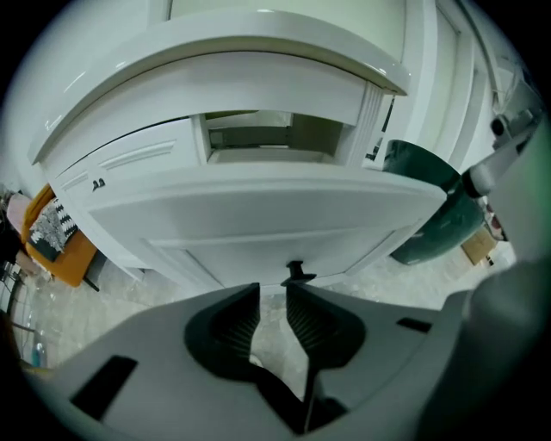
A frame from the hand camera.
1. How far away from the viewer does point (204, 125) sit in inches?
7.2 in
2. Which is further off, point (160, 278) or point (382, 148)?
point (382, 148)
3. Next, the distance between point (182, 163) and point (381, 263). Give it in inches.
42.6 in
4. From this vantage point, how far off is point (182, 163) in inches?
7.8 in
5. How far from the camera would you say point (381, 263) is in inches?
27.4 in
